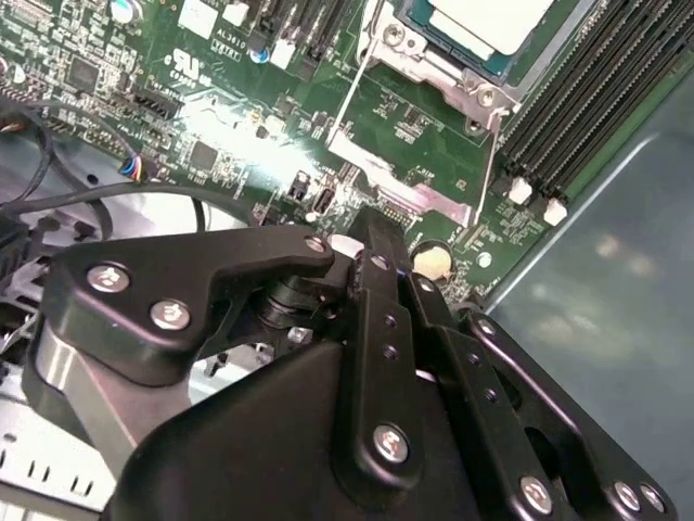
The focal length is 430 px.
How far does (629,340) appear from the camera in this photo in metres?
0.161

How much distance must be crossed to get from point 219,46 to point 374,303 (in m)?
0.139

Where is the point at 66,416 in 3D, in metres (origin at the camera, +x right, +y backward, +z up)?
(-0.050, -0.076, -0.029)

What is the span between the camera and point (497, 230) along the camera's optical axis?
8.51 inches

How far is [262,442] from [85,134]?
192mm

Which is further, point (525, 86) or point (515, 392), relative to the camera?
point (525, 86)

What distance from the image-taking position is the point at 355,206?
0.212 meters

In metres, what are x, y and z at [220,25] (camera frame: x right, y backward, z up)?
(-0.051, -0.174, 0.095)

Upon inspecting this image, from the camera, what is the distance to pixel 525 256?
222mm

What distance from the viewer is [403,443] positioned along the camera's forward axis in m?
0.066

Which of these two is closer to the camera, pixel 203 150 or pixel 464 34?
pixel 464 34

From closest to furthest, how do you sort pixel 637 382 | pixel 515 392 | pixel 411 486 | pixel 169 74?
pixel 411 486
pixel 515 392
pixel 637 382
pixel 169 74

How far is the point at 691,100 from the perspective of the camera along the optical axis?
17.3 cm

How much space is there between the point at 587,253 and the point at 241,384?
17.1 cm

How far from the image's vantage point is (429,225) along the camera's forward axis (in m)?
0.216

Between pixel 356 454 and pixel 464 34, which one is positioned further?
pixel 464 34

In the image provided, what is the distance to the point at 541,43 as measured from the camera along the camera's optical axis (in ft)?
0.566

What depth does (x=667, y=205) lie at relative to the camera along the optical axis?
0.528 ft

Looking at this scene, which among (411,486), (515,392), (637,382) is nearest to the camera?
(411,486)

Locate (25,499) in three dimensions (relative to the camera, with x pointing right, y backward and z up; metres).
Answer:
(-0.147, -0.196, -0.112)

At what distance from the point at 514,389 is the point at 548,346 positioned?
8.9 centimetres

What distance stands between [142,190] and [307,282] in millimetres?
129
